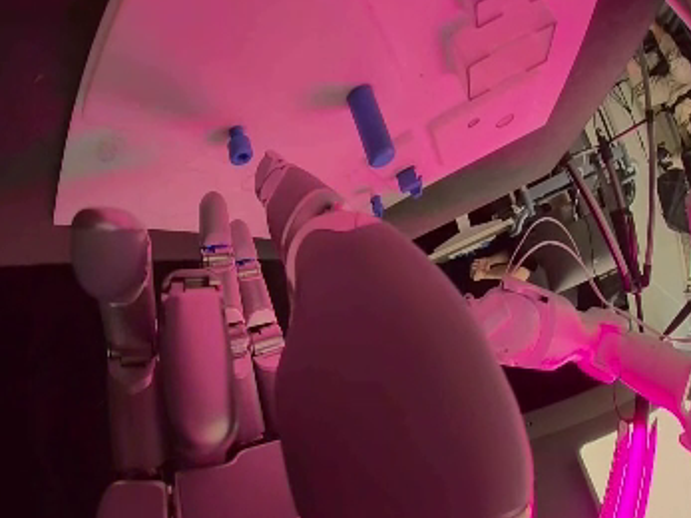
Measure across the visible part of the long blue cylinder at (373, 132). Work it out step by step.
Actual span ≈ 4.3 cm
Edge pixels: (358, 88), (384, 163)
Span in pixels = √((384 - 358)² + (163 - 88)²) = 79 px
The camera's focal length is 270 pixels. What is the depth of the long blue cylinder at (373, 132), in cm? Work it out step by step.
Distance = focal length · actual span / span in pixels = 270 · 4.3 / 79 = 14.7 cm
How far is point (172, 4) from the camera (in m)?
0.076
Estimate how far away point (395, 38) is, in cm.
12.4
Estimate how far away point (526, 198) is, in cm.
108.0
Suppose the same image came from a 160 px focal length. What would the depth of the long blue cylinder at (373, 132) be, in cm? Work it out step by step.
Distance = focal length · actual span / span in pixels = 160 · 4.3 / 79 = 8.7 cm
